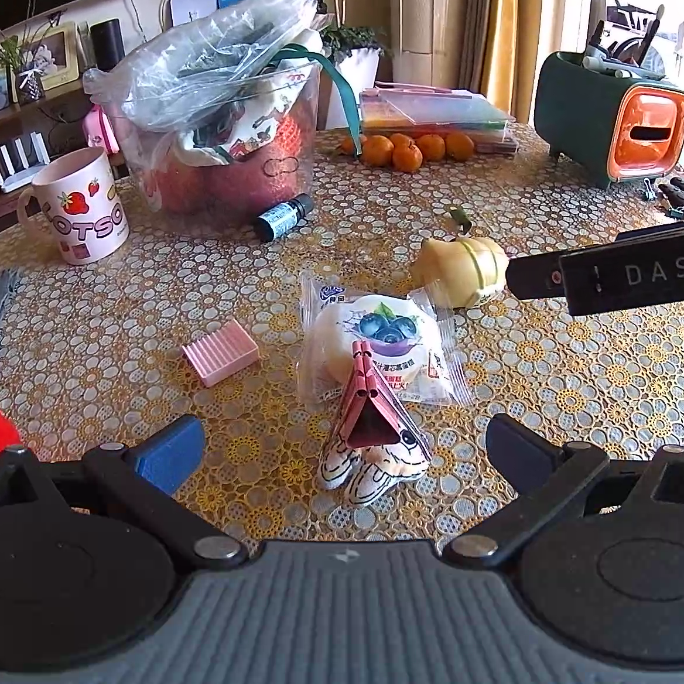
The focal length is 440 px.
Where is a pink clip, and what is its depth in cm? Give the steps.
Location: (219, 355)
Edge pixels: (194, 368), (249, 336)
Span in the image = √((249 − 194)² + (368 − 336)²) = 64 px
Real span ≈ 4.3 cm
Depth = focal length × real span / span in the image = 440 × 4.3 / 64 = 29.6 cm
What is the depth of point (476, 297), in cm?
28.6
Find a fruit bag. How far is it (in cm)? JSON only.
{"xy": [410, 336], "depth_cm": 23.9}
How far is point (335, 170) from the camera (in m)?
0.481
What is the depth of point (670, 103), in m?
0.389
